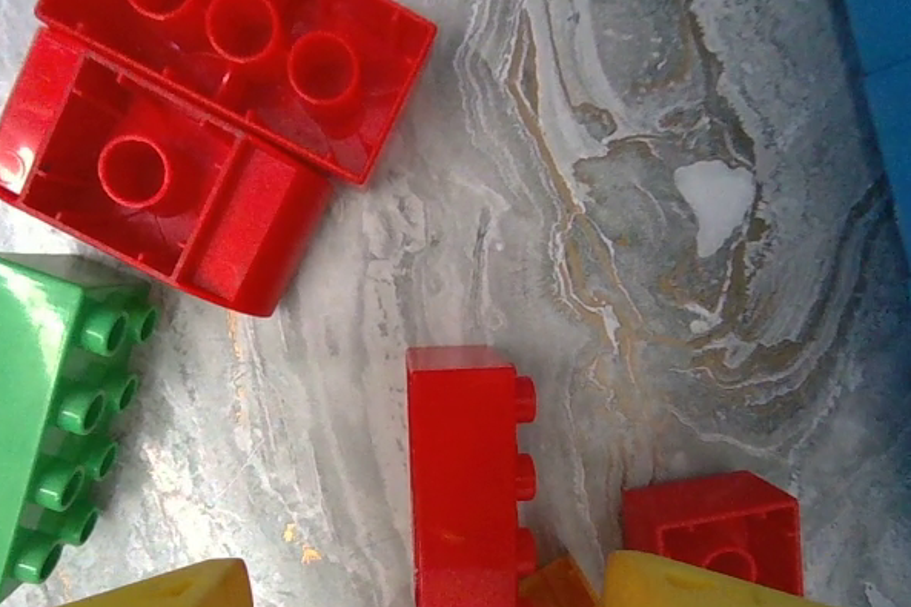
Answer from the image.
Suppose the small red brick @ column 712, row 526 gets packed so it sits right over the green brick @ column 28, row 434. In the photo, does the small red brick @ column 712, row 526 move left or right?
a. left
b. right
a.
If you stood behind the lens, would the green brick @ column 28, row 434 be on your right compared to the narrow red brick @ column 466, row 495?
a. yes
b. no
b.
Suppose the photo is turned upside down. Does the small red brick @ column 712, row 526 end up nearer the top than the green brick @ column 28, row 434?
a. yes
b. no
a.
